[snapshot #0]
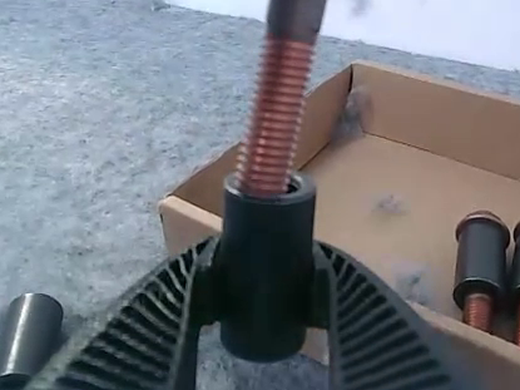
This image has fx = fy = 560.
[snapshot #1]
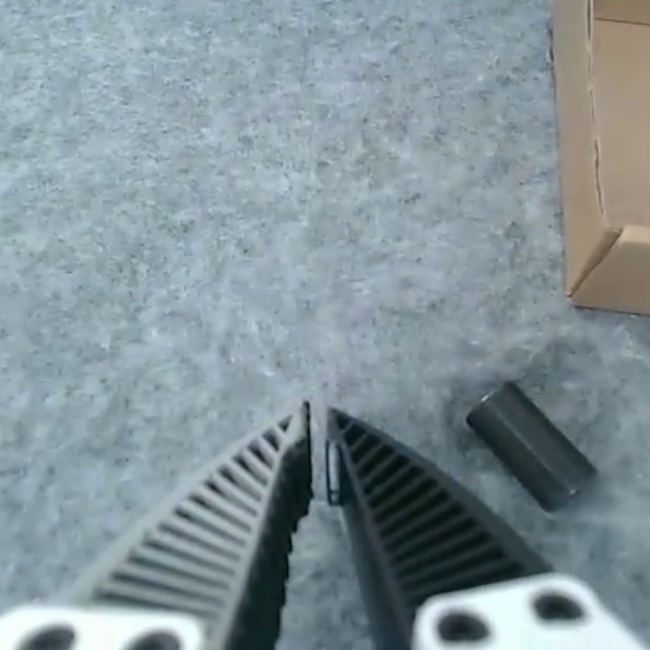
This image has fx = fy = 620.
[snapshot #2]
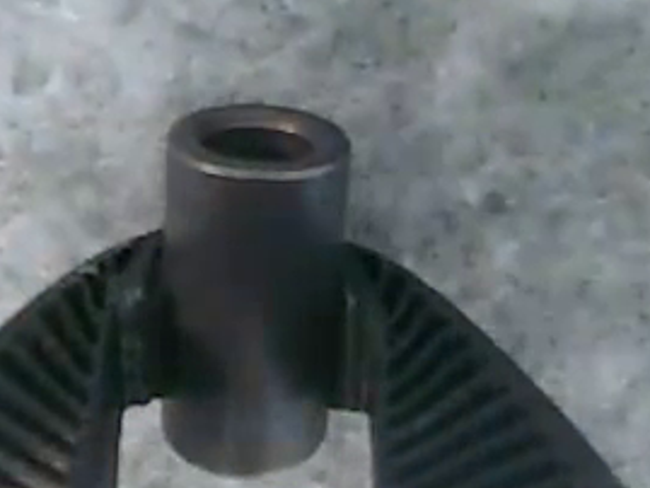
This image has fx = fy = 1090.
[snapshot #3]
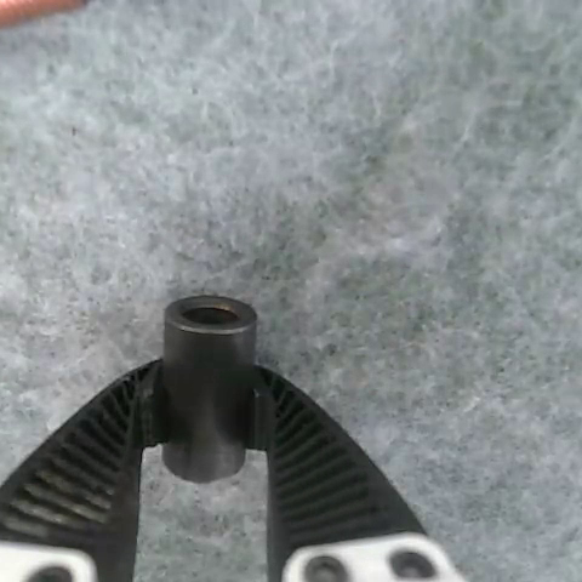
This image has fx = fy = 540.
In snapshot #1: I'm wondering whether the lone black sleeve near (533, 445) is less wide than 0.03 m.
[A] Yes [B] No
A

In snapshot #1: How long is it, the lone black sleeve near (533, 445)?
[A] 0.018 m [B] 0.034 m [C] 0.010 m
B

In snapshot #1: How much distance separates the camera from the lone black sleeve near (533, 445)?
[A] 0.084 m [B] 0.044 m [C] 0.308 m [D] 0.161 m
D

